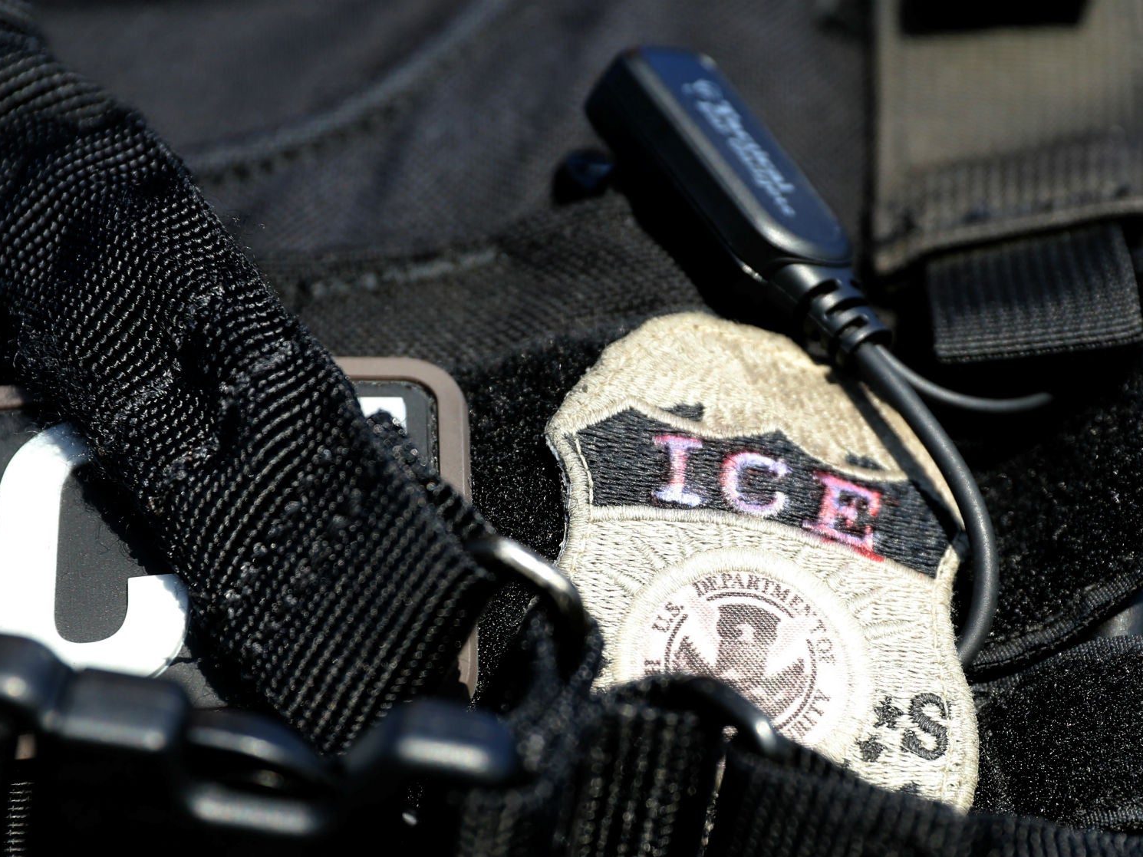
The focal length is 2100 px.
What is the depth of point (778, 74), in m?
0.46
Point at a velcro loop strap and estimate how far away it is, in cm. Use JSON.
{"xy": [1035, 298], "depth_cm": 38.1}
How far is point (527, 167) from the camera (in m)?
0.43
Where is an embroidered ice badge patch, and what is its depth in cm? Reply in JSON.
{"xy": [769, 544], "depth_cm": 33.8}
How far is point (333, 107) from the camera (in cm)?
44.4
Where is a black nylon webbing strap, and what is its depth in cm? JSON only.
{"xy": [637, 817], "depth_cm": 29.8}
